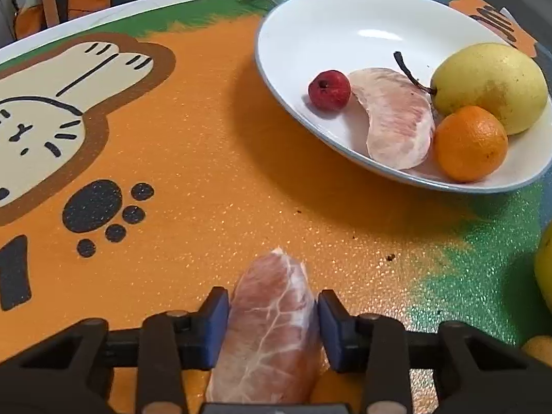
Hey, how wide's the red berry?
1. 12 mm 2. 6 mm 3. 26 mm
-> 3.
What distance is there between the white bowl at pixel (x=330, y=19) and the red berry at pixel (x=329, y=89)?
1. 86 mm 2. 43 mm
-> 1.
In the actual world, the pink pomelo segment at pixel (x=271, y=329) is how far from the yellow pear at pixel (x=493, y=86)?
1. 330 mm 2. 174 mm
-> 2.
